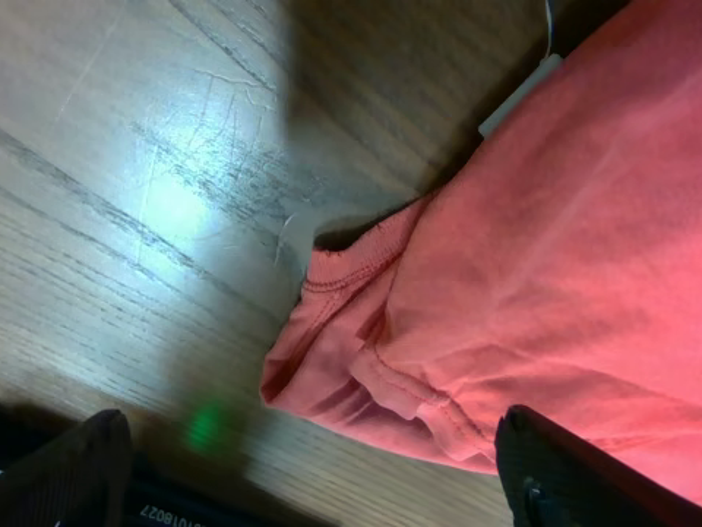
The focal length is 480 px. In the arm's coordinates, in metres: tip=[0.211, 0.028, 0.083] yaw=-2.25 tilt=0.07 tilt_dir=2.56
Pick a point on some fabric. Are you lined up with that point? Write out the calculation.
Fabric: at (563, 290)
Where the gripper would land: (311, 226)
Offset right in the image ≈ 0.089 m
Offset up in the image ≈ -0.013 m
Image right, in the arm's axes = (cos(yaw), sin(yaw)) = (cos(-2.25), sin(-2.25)) = (-0.628, -0.778)
Image up, in the arm's axes = (-sin(yaw), cos(yaw)) = (0.778, -0.628)
Move = offset right × image right + offset up × image up = 0.089 × (-0.628, -0.778) + (-0.013) × (0.778, -0.628) = (-0.066, -0.061) m
Target = tip + move = (0.211, 0.028) + (-0.066, -0.061) = (0.145, -0.033) m
Distance to move = √((-0.066)² + (-0.061)²) = 0.090 m
Lined up (within 0.02 m)? 0.090 ≥ 0.02, so no
